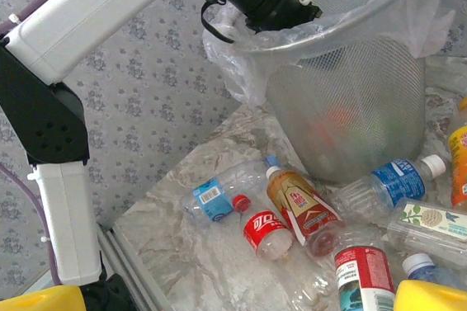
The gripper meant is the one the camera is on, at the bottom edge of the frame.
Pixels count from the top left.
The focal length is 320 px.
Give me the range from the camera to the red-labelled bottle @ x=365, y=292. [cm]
Maybe 35.1 cm.
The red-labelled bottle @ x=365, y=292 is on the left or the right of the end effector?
The answer is right.
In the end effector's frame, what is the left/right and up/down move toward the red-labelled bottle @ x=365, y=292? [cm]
Go 14.1 cm to the right and 19.2 cm down.
